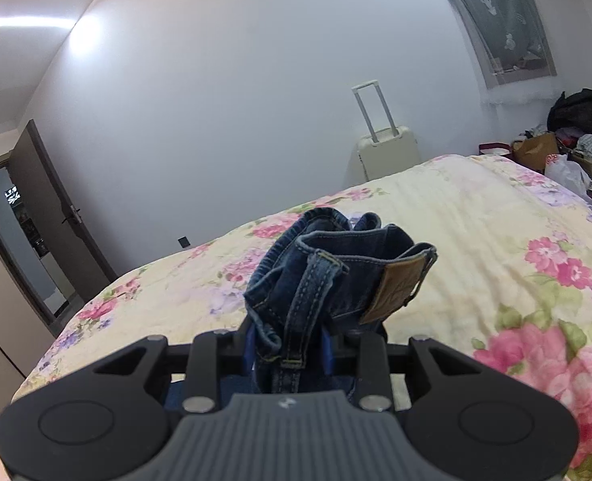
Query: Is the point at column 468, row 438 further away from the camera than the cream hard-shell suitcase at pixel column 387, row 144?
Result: no
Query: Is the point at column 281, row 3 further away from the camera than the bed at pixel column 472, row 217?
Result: yes
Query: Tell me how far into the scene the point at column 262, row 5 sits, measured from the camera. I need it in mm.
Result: about 1519 millimeters
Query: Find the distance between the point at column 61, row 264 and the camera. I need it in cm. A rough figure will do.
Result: about 240 centimeters
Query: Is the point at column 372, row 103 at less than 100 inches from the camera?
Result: yes
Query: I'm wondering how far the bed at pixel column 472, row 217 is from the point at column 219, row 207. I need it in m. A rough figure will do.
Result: about 1.91 meters
